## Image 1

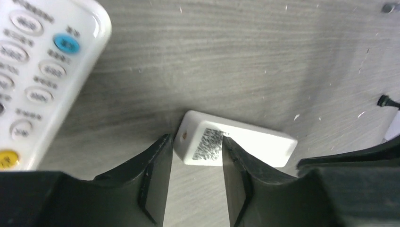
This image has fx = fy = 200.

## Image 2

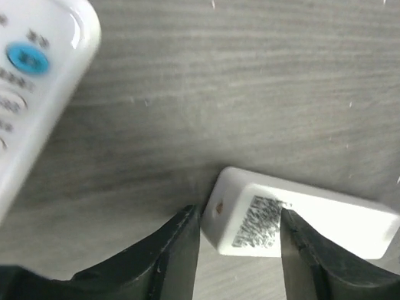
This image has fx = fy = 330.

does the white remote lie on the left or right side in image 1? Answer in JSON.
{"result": "left"}
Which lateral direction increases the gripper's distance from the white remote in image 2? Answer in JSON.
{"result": "right"}
